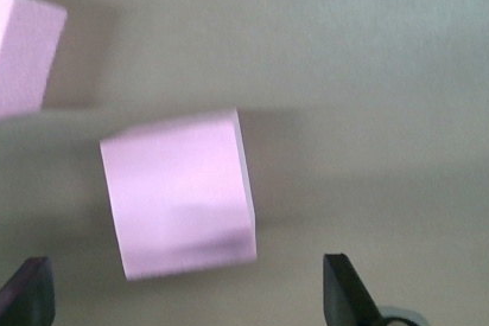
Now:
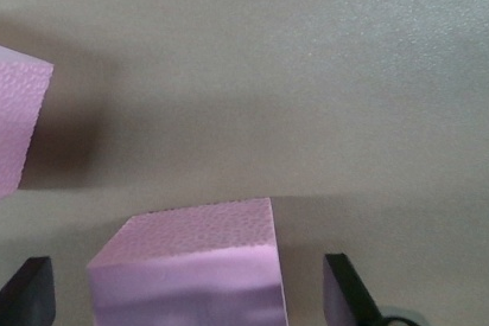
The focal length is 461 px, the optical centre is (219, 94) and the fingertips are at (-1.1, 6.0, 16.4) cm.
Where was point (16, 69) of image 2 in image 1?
[41, 10]
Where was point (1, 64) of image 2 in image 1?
[32, 4]
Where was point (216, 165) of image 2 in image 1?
[194, 87]
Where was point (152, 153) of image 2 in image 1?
[144, 80]
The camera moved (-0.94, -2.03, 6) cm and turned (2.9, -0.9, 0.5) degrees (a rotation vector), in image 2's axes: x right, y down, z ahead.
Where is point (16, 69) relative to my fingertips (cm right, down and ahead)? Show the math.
Match in image 1: (41, 10)
Lens distortion: small
Without the rotation = (41, 10) rotated by (-2.9, 0.9, -0.5) degrees = (50, 36)
Parallax in x = 50 - 16 = 34 px
Pixels from centre = 50 - 219 = -169 px
Depth = (focal length * move right - pixels from centre * move ahead) / parallax = (461 * (-0.94) - (-169) * 6) / 34 = (-433.34 - (-1014)) / 34 = 580.66 / 34 = 17.1 cm
Right of the camera = (x - centre x) * depth / focal length = (16 - 219) * 17.1 / 461 = -7.5 cm
Down from the camera = (y - centre y) * depth / focal length = (69 - 94) * 17.1 / 461 = -0.9 cm
From the fingertips = (right, down, depth) - fingertips = (-7.5, -0.9, 17.1) - (-1.1, 6.0, 16.4) = (-6.4, -6.9, 0.7) cm
Between the fingers? no
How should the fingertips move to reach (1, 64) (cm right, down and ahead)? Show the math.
Match in image 1: (32, 4)
Lens distortion: small
Without the rotation = (32, 4) rotated by (-2.9, 0.9, -0.5) degrees = (41, 30)
Parallax in x = 41 - 1 = 40 px
Pixels from centre = 41 - 219 = -178 px
Depth = (focal length * move right - pixels from centre * move ahead) / parallax = (461 * (-0.94) - (-178) * 6) / 40 = (-433.34 - (-1068)) / 40 = 634.66 / 40 = 15.9 cm
Right of the camera = (x - centre x) * depth / focal length = (1 - 219) * 15.9 / 461 = -7.5 cm
Down from the camera = (y - centre y) * depth / focal length = (64 - 94) * 15.9 / 461 = -1.0 cm
From the fingertips = (right, down, depth) - fingertips = (-7.5, -1.0, 15.9) - (-1.1, 6.0, 16.4) = (-6.4, -7.0, -0.5) cm
Between the fingers? no
